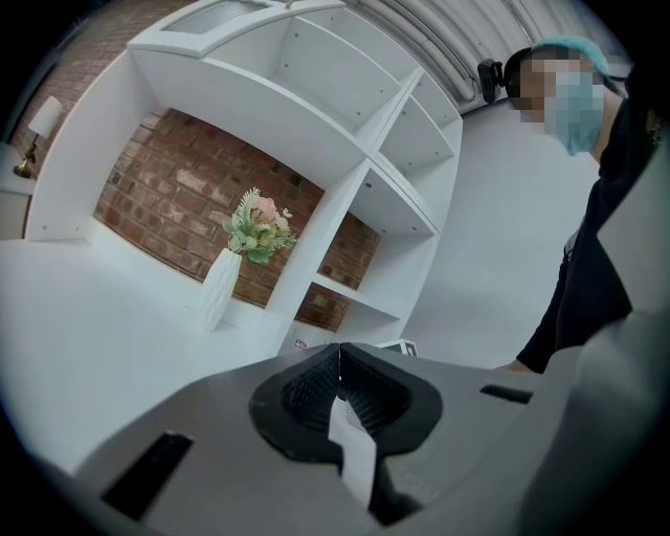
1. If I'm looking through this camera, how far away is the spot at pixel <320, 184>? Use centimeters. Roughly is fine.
Looks like 47 cm.
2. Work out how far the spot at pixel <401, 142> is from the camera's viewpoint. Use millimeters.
It's roughly 492 mm from the lens.
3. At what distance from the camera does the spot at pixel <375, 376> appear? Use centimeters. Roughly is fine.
7 cm.
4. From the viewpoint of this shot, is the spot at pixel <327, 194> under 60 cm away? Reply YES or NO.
YES
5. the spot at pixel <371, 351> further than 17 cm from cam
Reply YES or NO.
NO
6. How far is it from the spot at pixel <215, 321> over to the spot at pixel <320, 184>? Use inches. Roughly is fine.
~19 in
